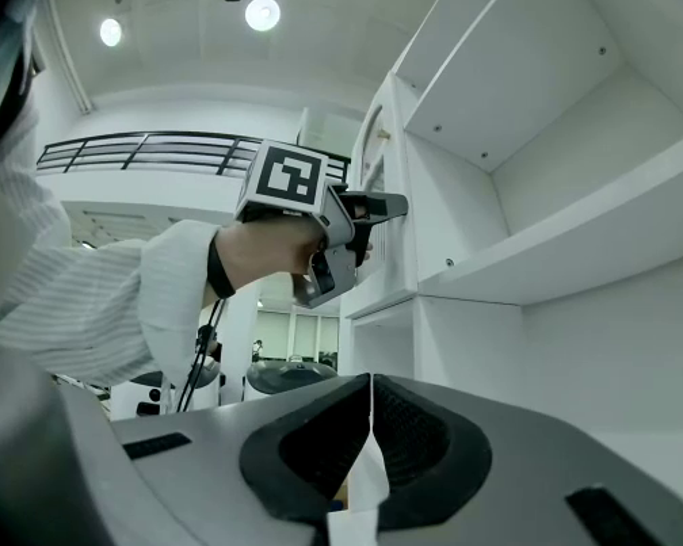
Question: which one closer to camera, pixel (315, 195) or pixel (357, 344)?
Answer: pixel (315, 195)

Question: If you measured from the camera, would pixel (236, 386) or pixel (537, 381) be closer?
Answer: pixel (537, 381)

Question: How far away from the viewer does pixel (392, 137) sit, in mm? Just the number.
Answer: 340

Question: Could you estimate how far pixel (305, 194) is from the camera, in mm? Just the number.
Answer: 173

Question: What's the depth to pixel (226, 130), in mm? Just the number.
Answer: 2679

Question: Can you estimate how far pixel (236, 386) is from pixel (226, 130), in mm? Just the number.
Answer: 3433

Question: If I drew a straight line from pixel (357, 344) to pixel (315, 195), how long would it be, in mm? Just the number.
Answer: 362

